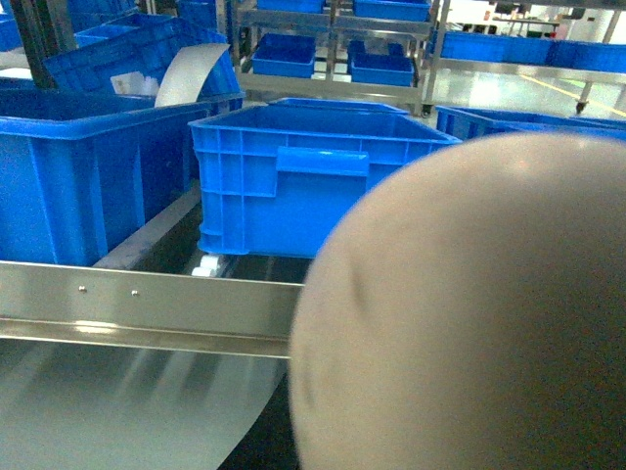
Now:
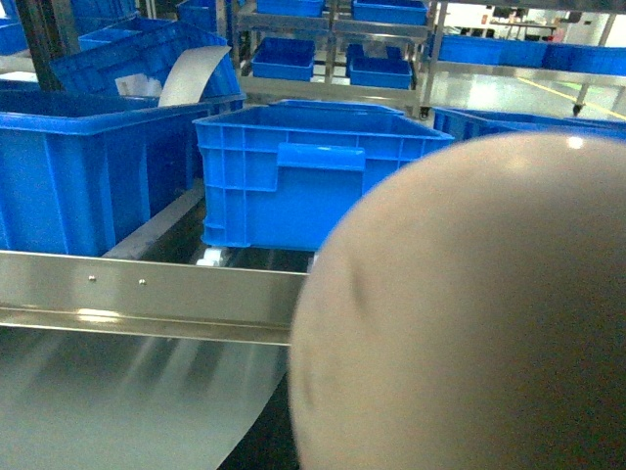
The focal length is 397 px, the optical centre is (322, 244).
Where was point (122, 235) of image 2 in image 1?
[114, 242]
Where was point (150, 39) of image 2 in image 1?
[147, 36]
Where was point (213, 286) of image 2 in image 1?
[209, 297]
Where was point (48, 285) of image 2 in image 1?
[37, 295]
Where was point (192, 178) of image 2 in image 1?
[189, 181]
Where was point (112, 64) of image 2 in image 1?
[108, 61]
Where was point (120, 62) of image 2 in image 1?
[116, 59]
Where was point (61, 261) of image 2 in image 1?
[50, 271]
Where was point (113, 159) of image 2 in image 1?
[105, 163]
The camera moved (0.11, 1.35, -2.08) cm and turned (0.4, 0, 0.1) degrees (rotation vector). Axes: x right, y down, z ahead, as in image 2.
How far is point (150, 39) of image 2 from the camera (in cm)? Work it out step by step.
Same point in image 1: (147, 36)
Lens distortion: small
Corrected for the turn = (147, 36) rotated by (-0.4, 0, -0.1) degrees = (147, 40)
Shift in x = 147 - 150 = -3 px, too small to triangulate
Estimated depth ≈ 88.1 cm
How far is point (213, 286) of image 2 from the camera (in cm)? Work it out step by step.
Same point in image 1: (209, 297)
Lens distortion: small
Corrected for the turn = (209, 297) rotated by (-0.4, 0, -0.1) degrees = (209, 300)
Shift in y = 300 - 286 = 14 px
Pixels from centre = 300 - 244 = 56 px
Depth = (focal length * move down - pixels from centre * move ahead) / shift = (397 * 1.35 - 56 * (-2.08)) / 14 = (535.95 - (-116.48)) / 14 = 652.43 / 14 = 46.6 cm
